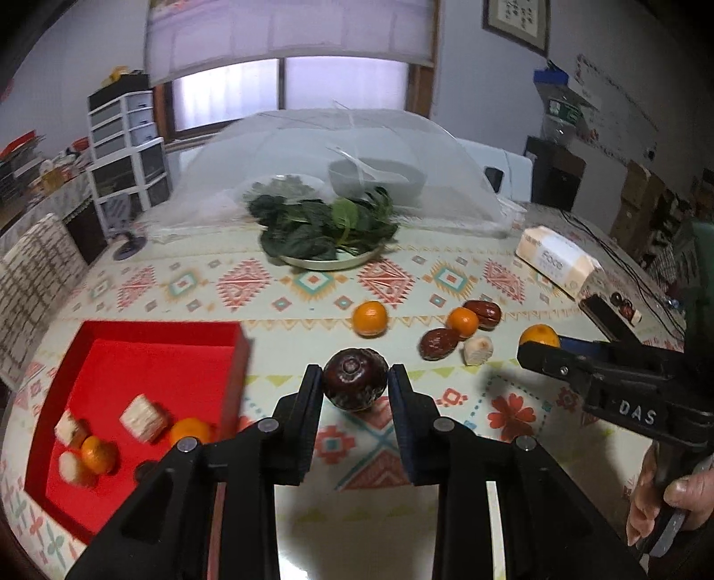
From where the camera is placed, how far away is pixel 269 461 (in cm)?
6.8

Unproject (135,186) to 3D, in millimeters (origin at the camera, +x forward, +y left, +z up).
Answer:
(941, 1092, 568)

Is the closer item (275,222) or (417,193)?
(275,222)

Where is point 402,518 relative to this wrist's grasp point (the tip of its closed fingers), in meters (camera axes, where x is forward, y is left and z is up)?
(0.017, -0.033, -0.119)

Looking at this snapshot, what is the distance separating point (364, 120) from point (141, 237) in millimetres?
508

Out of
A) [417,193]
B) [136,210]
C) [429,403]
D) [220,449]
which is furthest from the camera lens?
[136,210]

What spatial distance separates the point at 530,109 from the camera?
43.09 inches

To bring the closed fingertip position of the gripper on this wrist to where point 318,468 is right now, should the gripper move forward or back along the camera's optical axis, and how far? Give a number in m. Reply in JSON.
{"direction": "forward", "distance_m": 0.045}

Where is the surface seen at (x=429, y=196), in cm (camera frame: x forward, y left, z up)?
(46.3, -13.3, 19.0)

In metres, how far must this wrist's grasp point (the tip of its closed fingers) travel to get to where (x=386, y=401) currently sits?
0.11

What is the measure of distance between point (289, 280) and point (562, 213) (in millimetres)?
851

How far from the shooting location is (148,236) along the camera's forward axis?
42.0 cm

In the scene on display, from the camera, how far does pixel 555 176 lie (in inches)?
44.69

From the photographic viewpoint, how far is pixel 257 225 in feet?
1.47

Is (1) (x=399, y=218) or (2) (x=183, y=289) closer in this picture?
(2) (x=183, y=289)

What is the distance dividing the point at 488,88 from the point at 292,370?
1.67 m

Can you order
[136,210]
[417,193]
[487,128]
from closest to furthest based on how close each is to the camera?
[417,193] → [136,210] → [487,128]

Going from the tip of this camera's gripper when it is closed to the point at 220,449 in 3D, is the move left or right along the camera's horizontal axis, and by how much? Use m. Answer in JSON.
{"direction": "left", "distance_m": 0.042}

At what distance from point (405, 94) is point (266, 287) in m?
1.48

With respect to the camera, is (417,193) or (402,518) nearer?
(402,518)

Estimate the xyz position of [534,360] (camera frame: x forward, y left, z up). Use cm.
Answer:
(14.8, -11.6, -3.8)

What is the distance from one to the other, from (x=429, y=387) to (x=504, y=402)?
7.7 centimetres

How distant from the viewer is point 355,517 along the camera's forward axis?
0.484 ft

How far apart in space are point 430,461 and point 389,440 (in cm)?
14.4

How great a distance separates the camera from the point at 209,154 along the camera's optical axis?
40.6cm

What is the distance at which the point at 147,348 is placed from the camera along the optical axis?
0.766 ft

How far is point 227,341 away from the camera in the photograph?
24.3cm
